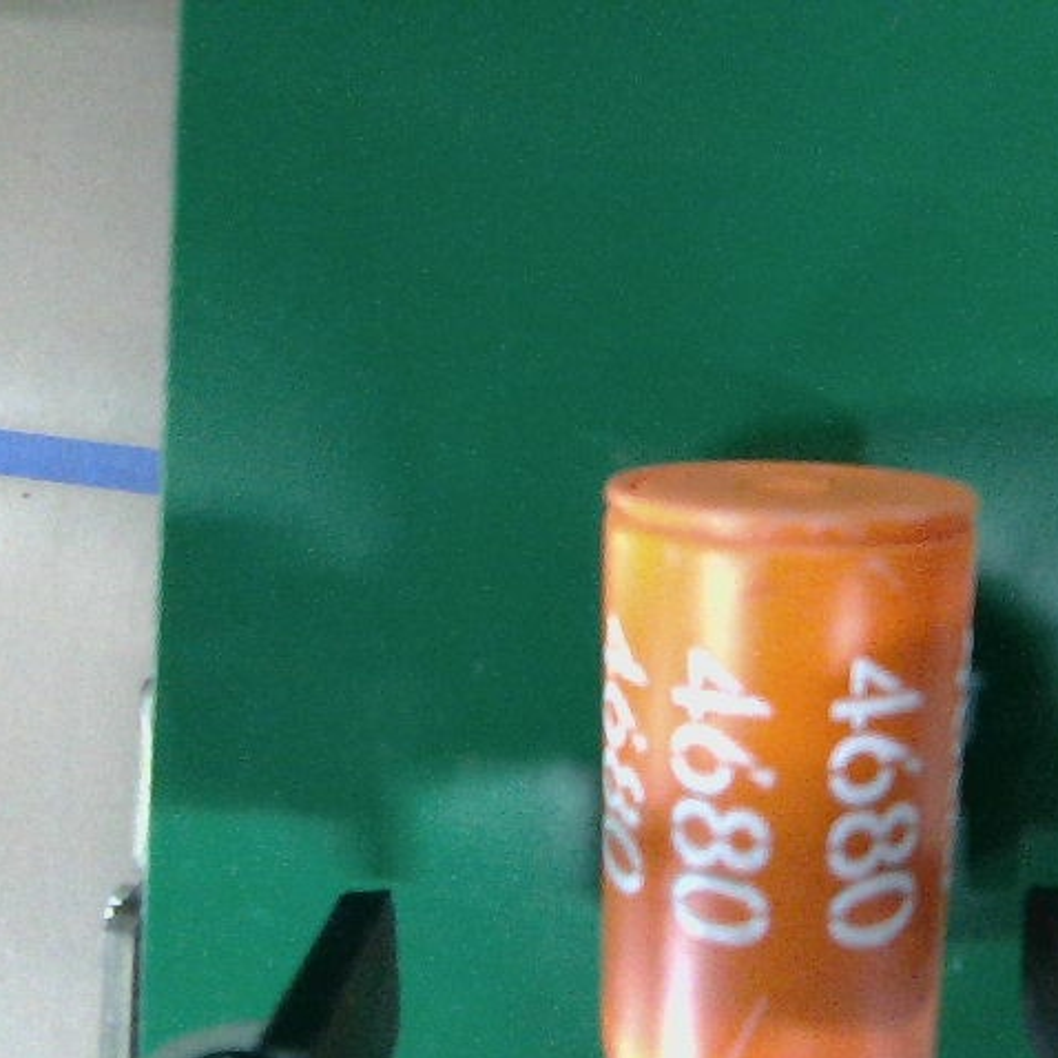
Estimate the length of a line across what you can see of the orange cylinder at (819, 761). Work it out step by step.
Real span ≈ 4.4 cm
Edge pixels: (603, 761), (959, 761)
Span in pixels = 959 - 603 = 356 px
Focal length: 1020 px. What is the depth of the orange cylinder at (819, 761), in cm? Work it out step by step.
Distance = focal length × real span / span in pixels = 1020 × 4.4 / 356 = 12.6 cm
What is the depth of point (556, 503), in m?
0.15
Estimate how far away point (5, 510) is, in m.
0.23
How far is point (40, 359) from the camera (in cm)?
21.8
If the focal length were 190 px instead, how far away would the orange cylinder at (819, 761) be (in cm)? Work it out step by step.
Distance = focal length × real span / span in pixels = 190 × 4.4 / 356 = 2.3 cm
